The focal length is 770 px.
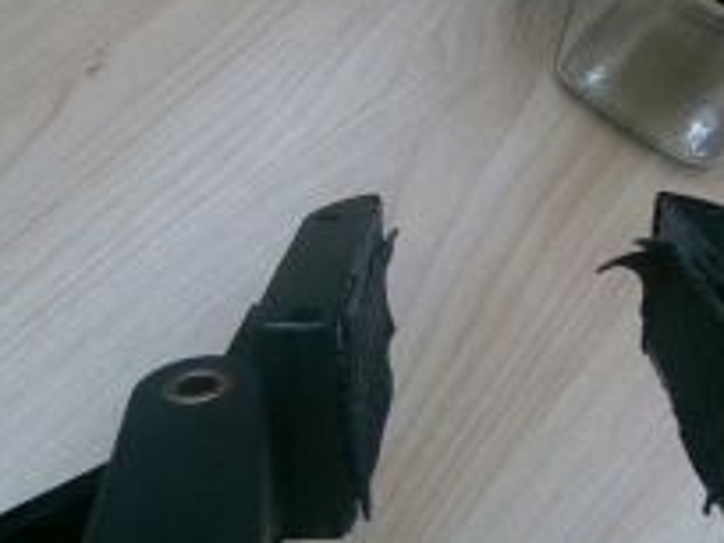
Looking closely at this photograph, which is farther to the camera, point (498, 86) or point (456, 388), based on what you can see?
point (498, 86)

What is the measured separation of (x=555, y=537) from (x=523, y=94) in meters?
0.149

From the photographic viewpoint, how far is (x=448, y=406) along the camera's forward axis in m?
0.220

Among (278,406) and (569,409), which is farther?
(569,409)

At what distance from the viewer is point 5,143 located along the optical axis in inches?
9.93

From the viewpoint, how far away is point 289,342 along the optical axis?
0.081m

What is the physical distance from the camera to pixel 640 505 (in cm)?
20.8

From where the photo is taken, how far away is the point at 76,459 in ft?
0.696

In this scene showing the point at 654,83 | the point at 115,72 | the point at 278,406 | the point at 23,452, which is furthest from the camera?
the point at 115,72

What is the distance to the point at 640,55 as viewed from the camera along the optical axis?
0.763ft

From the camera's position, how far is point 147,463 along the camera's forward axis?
2.67 inches

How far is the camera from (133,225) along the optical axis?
0.241 m

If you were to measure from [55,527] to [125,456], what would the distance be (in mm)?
11

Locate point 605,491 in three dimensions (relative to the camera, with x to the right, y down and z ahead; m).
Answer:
(0.069, 0.062, 0.210)

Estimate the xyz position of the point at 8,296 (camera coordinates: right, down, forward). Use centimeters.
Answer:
(-9.8, 0.7, 23.1)

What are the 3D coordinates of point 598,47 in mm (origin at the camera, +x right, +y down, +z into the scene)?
(76, -72, 241)

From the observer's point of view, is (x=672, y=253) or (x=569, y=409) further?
(x=569, y=409)

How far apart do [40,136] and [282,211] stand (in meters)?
0.078

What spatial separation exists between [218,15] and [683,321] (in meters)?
0.225

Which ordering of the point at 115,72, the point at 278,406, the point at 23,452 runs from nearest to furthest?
the point at 278,406 → the point at 23,452 → the point at 115,72

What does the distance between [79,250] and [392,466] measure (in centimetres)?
11.1

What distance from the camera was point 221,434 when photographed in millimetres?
71

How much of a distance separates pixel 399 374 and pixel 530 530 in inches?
2.23
